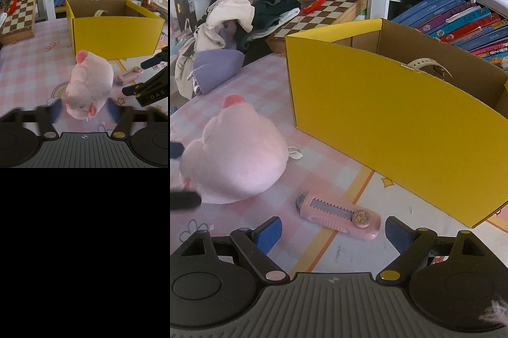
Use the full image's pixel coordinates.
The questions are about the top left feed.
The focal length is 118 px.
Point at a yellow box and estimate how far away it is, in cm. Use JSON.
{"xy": [116, 37], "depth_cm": 24.7}
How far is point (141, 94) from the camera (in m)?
0.144
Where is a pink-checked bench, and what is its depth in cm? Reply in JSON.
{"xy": [25, 64], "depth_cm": 29.1}
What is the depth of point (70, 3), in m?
0.354
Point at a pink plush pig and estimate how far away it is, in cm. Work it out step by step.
Pixel: (91, 86)
Edge pixels: (69, 81), (110, 93)
Size in the image = √((110 - 69)² + (93 - 81)²) = 43 px
Physical size ≈ 5.4 cm
Depth = focal length × physical size / size in the image = 118 × 5.4 / 43 = 14.8 cm
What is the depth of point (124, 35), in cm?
24.6
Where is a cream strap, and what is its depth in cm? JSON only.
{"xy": [101, 13], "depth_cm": 33.8}
